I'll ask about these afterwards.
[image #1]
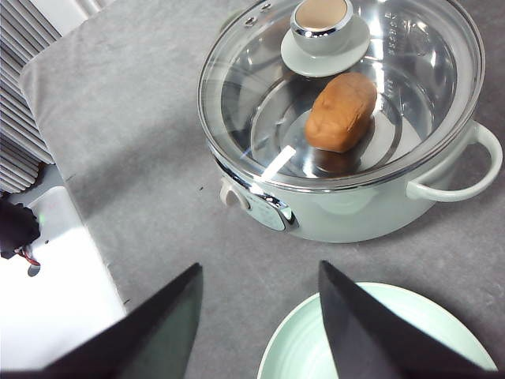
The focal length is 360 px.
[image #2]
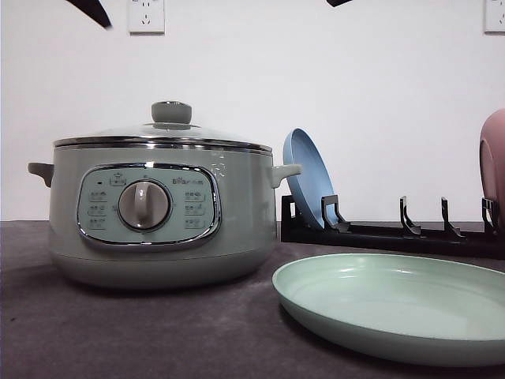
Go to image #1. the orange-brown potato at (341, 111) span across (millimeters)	59
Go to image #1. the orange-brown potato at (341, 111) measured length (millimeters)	83
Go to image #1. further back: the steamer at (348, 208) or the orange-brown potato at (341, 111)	orange-brown potato
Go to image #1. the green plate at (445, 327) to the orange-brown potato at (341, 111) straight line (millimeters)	210
